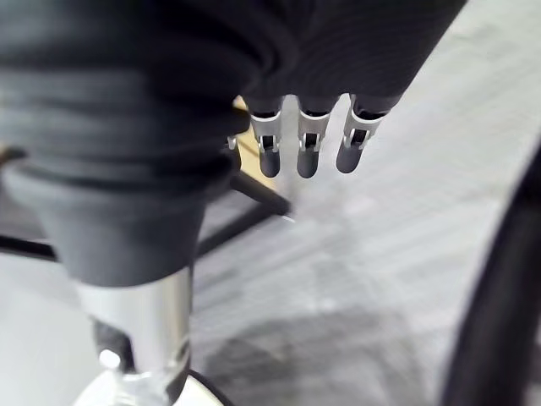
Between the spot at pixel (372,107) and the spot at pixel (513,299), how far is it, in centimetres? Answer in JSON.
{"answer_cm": 33.7}
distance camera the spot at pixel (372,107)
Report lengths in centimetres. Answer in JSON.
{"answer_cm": 10.7}
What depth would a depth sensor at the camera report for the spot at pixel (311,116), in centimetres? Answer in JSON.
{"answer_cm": 14.6}
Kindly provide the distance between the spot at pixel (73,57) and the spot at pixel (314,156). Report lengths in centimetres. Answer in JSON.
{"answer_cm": 16.7}
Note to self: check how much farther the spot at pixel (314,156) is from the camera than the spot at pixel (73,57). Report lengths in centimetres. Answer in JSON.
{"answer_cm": 15.1}
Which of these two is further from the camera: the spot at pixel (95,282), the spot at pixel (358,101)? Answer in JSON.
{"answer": "spot at pixel (358,101)"}
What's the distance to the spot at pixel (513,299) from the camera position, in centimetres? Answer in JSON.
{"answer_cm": 29.1}
